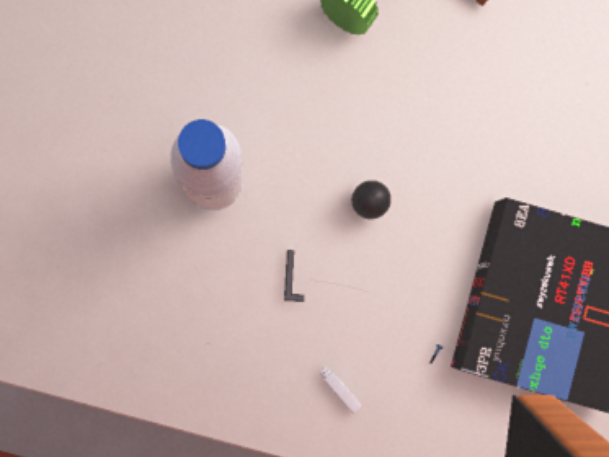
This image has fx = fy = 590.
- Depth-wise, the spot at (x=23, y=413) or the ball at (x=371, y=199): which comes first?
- Looks like the ball at (x=371, y=199).
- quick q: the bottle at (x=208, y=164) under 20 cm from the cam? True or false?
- false
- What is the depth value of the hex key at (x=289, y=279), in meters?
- About 0.510 m.
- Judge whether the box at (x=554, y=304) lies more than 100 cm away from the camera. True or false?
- false
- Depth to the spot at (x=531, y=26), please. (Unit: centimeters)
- 56.0 cm.
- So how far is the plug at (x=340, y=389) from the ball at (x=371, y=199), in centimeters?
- Close to 16.2 cm.
